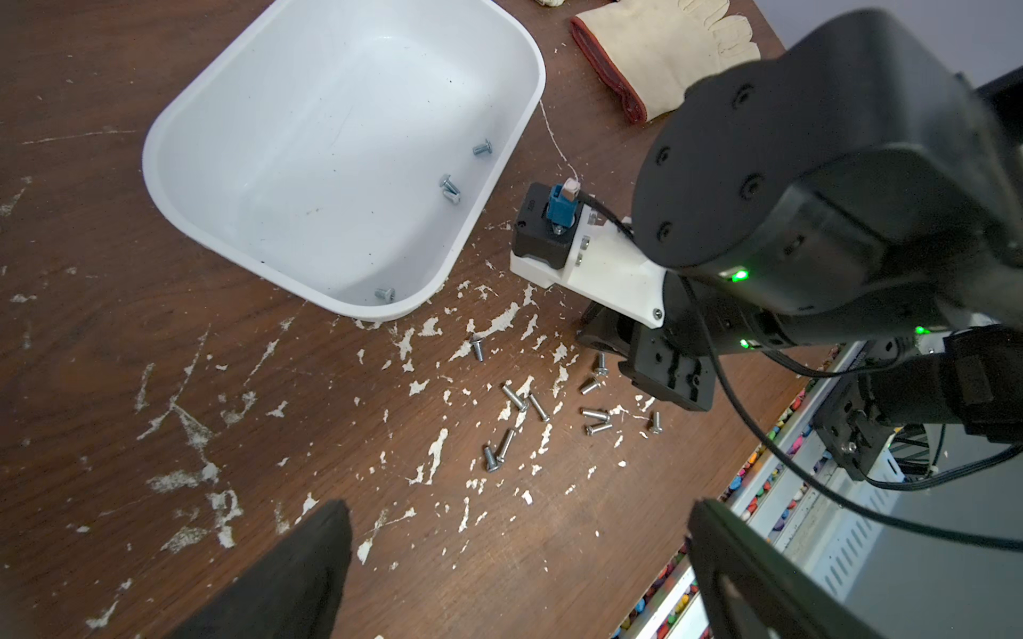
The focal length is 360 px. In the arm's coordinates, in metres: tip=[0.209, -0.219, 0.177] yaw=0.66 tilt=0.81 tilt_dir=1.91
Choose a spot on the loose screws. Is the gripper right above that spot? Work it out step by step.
Loose screws: pixel (514, 399)
Where the gripper would land: (441, 465)
Offset right in the image: about 0.050 m
Offset up in the image: about 0.041 m
Image right, in the arm's axes = (cos(yaw), sin(yaw)) = (cos(0.66), sin(0.66)) = (0.790, 0.613)
Image up, in the arm's axes = (-sin(yaw), cos(yaw)) = (-0.613, 0.790)
Move = offset right * image right + offset up * image up = 0.050 * (0.790, 0.613) + 0.041 * (-0.613, 0.790) = (0.014, 0.063) m
New position = tip + move = (0.209, -0.219) + (0.014, 0.063) = (0.223, -0.156) m
Distance to move = sqrt(0.014^2 + 0.063^2) = 0.065 m
Lined up (within 0.02 m)? 0.065 >= 0.02, so no
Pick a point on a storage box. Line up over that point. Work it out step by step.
Storage box: pixel (514, 71)
Where the gripper would land: (441, 465)
Offset right in the image: about 0.035 m
Offset up in the image: about 0.277 m
Image right, in the arm's axes = (cos(yaw), sin(yaw)) = (cos(0.66), sin(0.66)) = (0.790, 0.613)
Image up, in the arm's axes = (-sin(yaw), cos(yaw)) = (-0.613, 0.790)
Move = offset right * image right + offset up * image up = 0.035 * (0.790, 0.613) + 0.277 * (-0.613, 0.790) = (-0.142, 0.240) m
New position = tip + move = (0.209, -0.219) + (-0.142, 0.240) = (0.067, 0.021) m
Distance to move = sqrt((-0.142)^2 + 0.240^2) = 0.279 m
Lined up before moving (within 0.02 m)? 0.279 >= 0.02, so no
